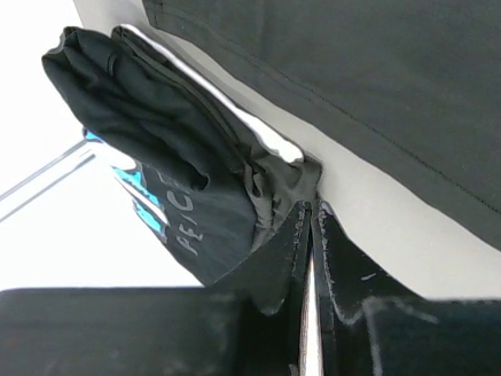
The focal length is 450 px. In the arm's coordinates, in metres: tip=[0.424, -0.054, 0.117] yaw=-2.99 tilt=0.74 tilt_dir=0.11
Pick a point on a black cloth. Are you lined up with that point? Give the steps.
Black cloth: at (469, 30)
Going straight down, the gripper lands at: (457, 78)
Gap right in the picture ~ 0.000 m
Gap up in the picture ~ 0.023 m
Picture right, in the arm's axes = (cos(yaw), sin(yaw)) = (cos(-2.99), sin(-2.99)) = (-0.989, -0.151)
Picture up, in the arm's axes = (-sin(yaw), cos(yaw)) = (0.151, -0.989)
Move = gap right * picture right + gap up * picture up = 0.000 * (-0.989, -0.151) + 0.023 * (0.151, -0.989) = (0.003, -0.023) m
Goal = tip + move = (0.424, -0.054) + (0.003, -0.023) = (0.427, -0.077) m
Distance to move = sqrt(0.003**2 + (-0.023)**2) = 0.023 m
Lined up (within 0.02 m)? 0.023 >= 0.02, so no
